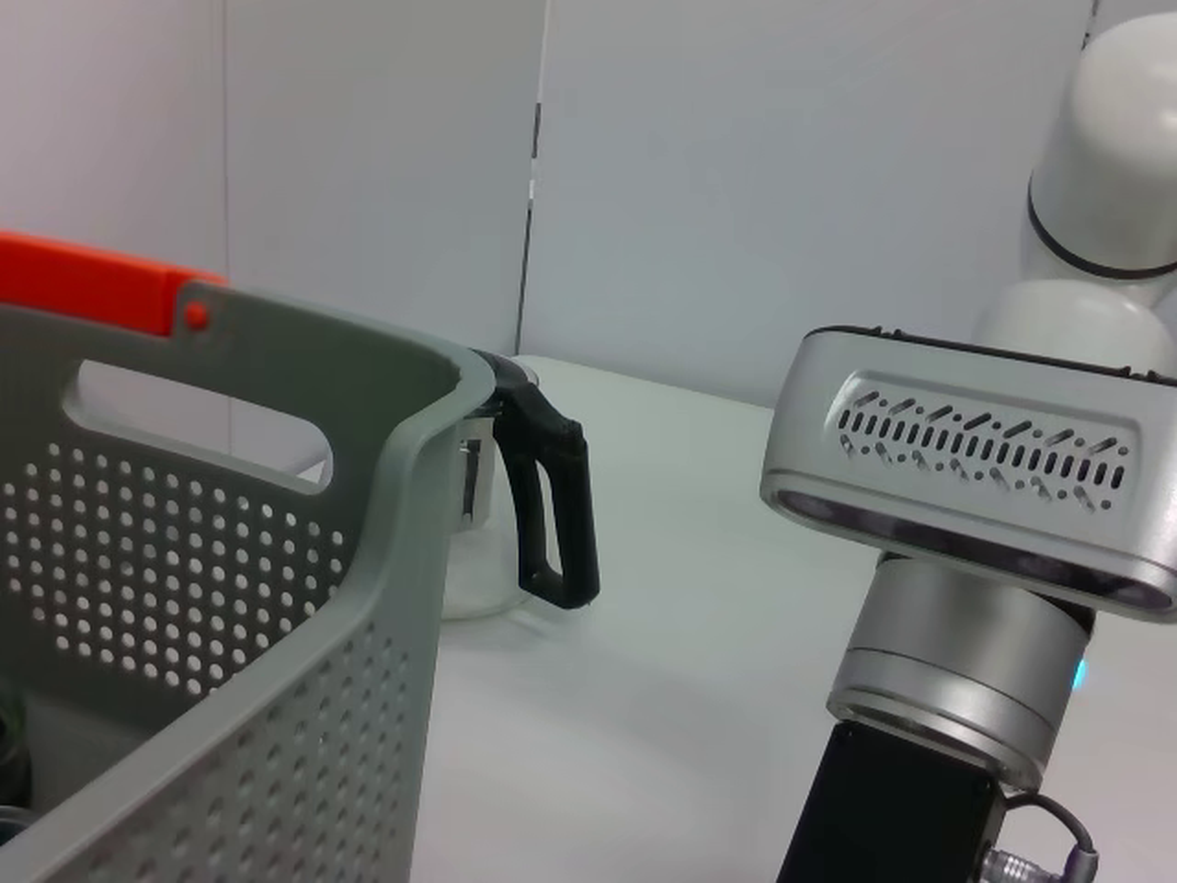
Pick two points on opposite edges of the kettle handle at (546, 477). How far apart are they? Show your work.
True size ≈ 11.0 cm
Endpoints: (530, 381), (569, 607)
Size in the image = √((569 − 530)² + (607 − 381)²) = 229 px
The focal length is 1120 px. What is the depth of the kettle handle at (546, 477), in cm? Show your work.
Distance from the camera = focal length × true size ÷ size in the image = 1120 × 11.0 ÷ 229 = 53.8 cm
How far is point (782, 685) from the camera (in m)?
0.54
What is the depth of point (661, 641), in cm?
56.2
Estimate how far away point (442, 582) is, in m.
0.33
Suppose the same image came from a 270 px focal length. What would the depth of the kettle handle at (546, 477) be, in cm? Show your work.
Distance from the camera = focal length × true size ÷ size in the image = 270 × 11.0 ÷ 229 = 13.0 cm
